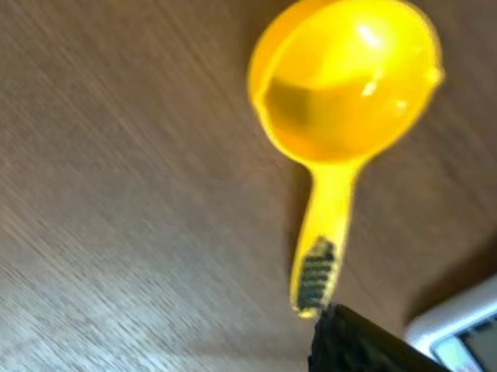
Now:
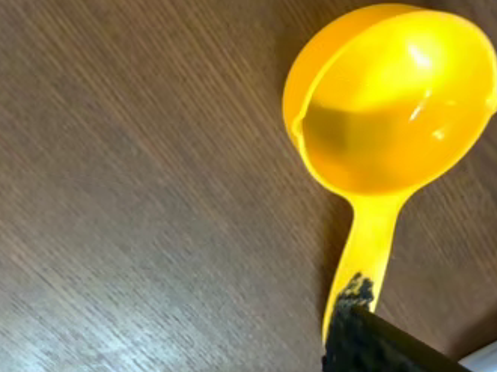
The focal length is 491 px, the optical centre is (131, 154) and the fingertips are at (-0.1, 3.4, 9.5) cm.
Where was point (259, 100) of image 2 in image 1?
[228, 79]
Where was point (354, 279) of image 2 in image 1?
[317, 242]
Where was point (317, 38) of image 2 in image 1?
[276, 20]
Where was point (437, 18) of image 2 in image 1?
[381, 2]
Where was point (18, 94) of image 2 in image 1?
[9, 75]
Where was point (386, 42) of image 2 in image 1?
[337, 24]
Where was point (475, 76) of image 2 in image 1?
[416, 53]
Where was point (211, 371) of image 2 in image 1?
[191, 333]
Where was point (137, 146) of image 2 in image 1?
[118, 123]
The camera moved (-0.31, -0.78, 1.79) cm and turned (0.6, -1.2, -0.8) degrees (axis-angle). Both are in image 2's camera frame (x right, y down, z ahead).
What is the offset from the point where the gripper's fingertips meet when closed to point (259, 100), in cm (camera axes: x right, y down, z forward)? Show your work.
In image 1: (228, 79)
Lens distortion: small
Without the rotation = (228, 79) rotated by (-0.6, 1.2, 0.8) degrees = (240, 85)
Disparity in x = 240 - 259 = -19 px
Pixels from centre = 240 - 131 = 109 px
Depth = (focal length × move right - pixels from centre × move ahead) / disparity = (491 × (-0.31) - 109 × 1.79) / (-19) = (-152.21 - 195.11) / (-19) = -347.32 / (-19) = 18.3 cm
Right of the camera = (x - centre x) × depth / focal length = (259 - 131) × 18.3 / 491 = 4.8 cm
Down from the camera = (y - centre y) × depth / focal length = (100 - 154) × 18.3 / 491 = -2.0 cm
From the fingertips = (right, down, depth) - fingertips = (4.8, -2.0, 18.3) - (-0.1, 3.4, 9.5) = (4.9, -5.4, 8.8) cm
Is that point where the fingertips would close? no
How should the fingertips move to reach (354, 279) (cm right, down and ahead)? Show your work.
In image 1: (317, 242)
Lens distortion: small
Without the rotation = (317, 242) rotated by (-0.6, 1.2, 0.8) degrees = (328, 251)
Disparity in y = 251 - 279 = -28 px
Pixels from centre = 251 - 154 = 97 px
Depth = (focal length × move down - pixels from centre × move ahead) / disparity = (491 × (-0.78) - 97 × 1.79) / (-28) = (-382.98 - 173.63) / (-28) = -556.61 / (-28) = 19.9 cm
Right of the camera = (x - centre x) × depth / focal length = (354 - 131) × 19.9 / 491 = 9.0 cm
Down from the camera = (y - centre y) × depth / focal length = (279 - 154) × 19.9 / 491 = 5.1 cm
From the fingertips = (right, down, depth) - fingertips = (9.0, 5.1, 19.9) - (-0.1, 3.4, 9.5) = (9.1, 1.7, 10.4) cm
Is that point where the fingertips would close? no
